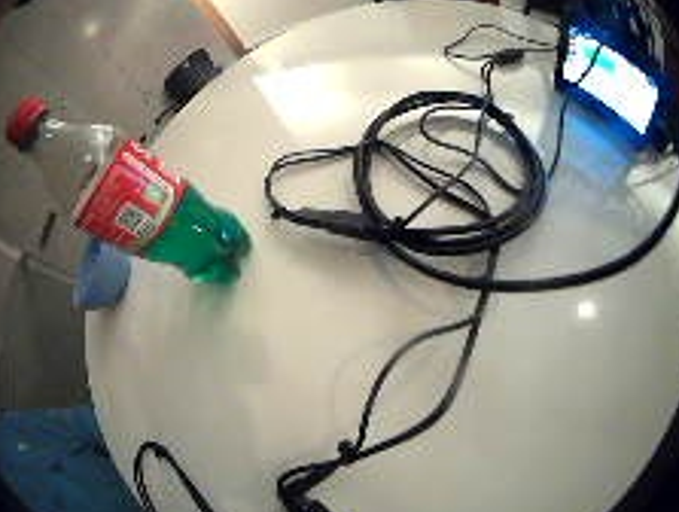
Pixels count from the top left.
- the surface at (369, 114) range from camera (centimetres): 24.4
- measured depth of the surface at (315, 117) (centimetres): 27.8
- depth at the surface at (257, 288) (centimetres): 20.3
